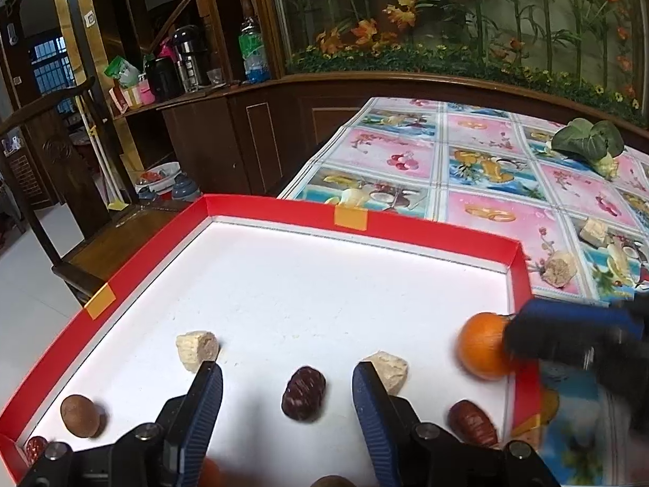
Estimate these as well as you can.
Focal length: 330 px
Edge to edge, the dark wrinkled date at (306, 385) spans 1.8 centimeters.
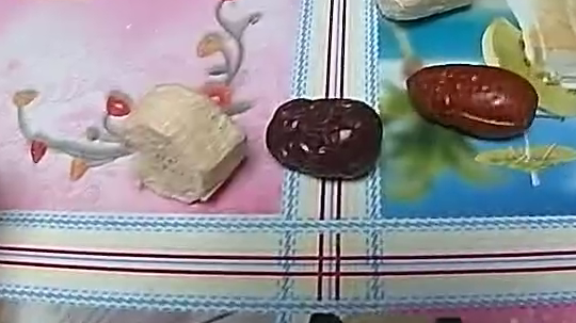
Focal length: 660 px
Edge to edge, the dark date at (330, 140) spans 1.8 centimeters.
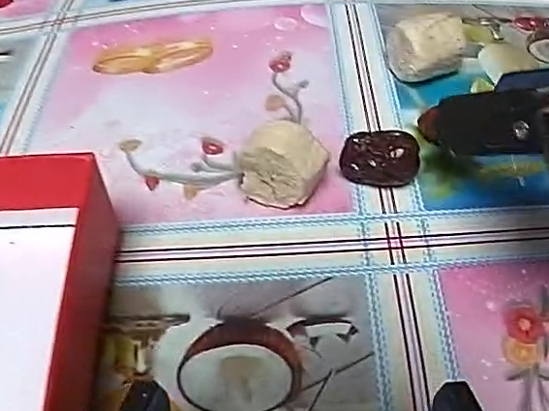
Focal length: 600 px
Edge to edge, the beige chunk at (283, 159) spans 2.5 centimeters.
